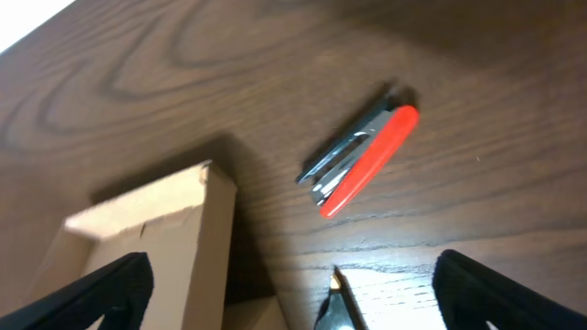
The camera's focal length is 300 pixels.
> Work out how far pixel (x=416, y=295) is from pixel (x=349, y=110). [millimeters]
~155 mm
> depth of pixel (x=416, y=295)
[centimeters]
~23.8 cm
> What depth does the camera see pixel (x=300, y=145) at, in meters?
~0.256 m
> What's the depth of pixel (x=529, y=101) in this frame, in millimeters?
~202 mm
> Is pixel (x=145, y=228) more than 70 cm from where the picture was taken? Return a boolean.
false
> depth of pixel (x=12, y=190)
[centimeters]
~38.7 cm
